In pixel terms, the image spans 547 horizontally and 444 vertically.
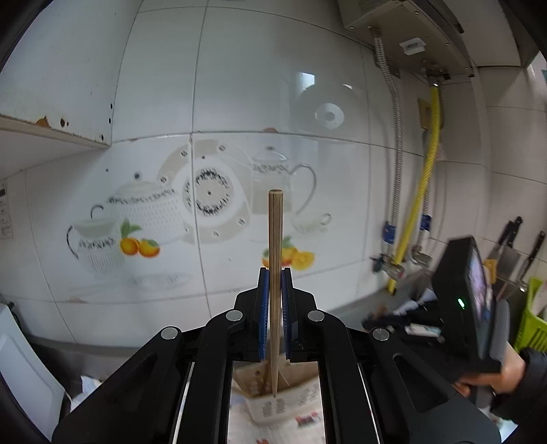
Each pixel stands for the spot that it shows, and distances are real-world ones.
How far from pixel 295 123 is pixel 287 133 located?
24 mm

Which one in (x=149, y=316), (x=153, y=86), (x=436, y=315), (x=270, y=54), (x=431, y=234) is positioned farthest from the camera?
(x=431, y=234)

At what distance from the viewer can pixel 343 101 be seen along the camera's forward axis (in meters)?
0.334

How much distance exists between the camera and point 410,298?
21.80 inches

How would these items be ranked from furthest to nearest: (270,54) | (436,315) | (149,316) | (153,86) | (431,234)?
(431,234) → (149,316) → (270,54) → (153,86) → (436,315)

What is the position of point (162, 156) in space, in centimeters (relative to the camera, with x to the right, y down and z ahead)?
(-15.6, -8.8, 25.1)

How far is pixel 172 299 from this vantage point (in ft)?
0.980

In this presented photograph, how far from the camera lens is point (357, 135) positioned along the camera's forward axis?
0.361 m

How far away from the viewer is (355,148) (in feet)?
1.198

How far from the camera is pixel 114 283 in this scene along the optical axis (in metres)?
0.254

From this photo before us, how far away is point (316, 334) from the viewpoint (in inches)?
2.84

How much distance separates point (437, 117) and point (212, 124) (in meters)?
0.454

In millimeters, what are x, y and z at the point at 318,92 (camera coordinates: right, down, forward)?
(74, -223, 313)

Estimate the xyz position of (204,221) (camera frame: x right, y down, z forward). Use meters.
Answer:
(-0.103, 0.001, 0.294)

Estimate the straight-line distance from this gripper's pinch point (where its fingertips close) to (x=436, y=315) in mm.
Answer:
196

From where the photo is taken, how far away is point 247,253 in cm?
33.1

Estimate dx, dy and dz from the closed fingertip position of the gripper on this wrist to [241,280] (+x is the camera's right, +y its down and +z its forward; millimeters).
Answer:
(-57, 64, 207)

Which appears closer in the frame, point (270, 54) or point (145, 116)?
point (145, 116)

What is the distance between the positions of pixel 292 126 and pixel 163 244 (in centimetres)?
26.8

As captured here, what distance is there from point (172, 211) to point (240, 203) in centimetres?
10.1

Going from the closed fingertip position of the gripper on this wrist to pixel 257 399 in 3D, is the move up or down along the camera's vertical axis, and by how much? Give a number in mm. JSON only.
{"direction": "down", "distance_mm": 202}

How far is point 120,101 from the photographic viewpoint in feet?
0.665

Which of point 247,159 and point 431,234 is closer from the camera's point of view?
point 247,159

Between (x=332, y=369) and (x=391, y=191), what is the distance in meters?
0.463

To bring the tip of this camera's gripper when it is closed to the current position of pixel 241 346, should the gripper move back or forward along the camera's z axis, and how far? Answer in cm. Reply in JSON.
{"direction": "back", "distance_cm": 6.5}

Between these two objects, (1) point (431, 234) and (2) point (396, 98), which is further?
(1) point (431, 234)

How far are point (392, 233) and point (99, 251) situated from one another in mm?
549
